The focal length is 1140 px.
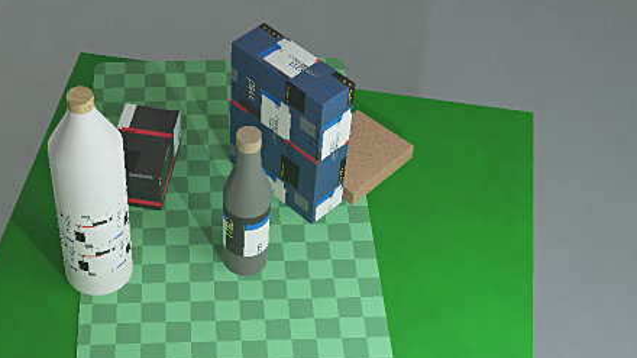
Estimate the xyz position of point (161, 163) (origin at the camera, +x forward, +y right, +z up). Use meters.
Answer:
(1.535, -0.212, 0.021)

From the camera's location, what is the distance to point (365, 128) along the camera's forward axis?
5.474ft

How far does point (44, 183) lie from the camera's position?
1.591 meters

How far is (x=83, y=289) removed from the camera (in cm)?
145.8

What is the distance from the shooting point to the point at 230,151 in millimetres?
1623

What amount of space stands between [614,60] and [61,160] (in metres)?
1.839

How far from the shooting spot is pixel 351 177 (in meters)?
1.600

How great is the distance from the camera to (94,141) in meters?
1.287

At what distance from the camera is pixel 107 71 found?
5.755 ft

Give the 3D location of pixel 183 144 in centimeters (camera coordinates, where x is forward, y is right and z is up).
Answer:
(165.8, -19.7, 5.1)

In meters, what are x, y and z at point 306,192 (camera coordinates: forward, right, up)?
(1.536, -0.017, -0.017)

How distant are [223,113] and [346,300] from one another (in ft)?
1.248

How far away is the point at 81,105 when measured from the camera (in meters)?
1.257

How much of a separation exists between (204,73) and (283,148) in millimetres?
303

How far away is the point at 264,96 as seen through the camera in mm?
1488
